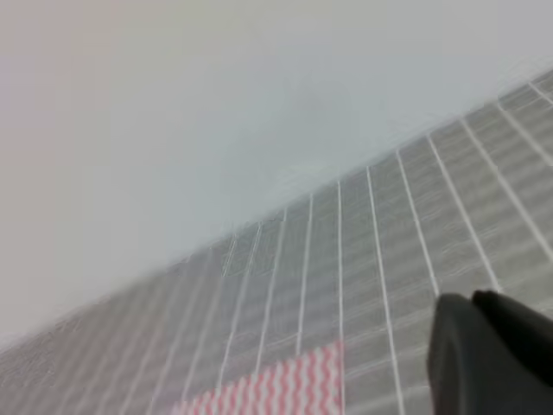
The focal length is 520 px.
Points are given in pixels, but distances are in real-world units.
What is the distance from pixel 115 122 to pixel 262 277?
11.85 inches

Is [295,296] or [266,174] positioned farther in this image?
[266,174]

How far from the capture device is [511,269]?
1.386 ft

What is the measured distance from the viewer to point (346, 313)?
0.499 m

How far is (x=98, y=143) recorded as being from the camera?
748mm

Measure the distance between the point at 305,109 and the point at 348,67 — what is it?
0.076 meters

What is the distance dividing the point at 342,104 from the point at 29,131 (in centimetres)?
43.8

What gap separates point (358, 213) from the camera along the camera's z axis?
64.5 centimetres

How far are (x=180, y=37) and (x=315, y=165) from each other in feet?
0.819

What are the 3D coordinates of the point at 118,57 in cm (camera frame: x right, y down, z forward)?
(-19.1, -21.4, 68.5)

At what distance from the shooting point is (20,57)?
0.692 m

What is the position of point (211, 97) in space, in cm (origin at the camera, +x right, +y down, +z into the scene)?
(-7.4, -16.8, 70.2)

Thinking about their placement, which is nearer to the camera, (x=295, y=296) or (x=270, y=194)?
(x=295, y=296)

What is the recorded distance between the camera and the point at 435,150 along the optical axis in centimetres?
66.1

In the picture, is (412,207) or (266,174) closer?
(412,207)

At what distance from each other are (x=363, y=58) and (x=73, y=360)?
586 mm

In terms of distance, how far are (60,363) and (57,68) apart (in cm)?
42.7

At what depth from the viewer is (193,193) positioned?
785 millimetres

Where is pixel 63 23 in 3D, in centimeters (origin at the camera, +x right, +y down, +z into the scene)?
(-25.5, -25.1, 66.7)

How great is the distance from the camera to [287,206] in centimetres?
78.2

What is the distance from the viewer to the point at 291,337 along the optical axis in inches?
20.43
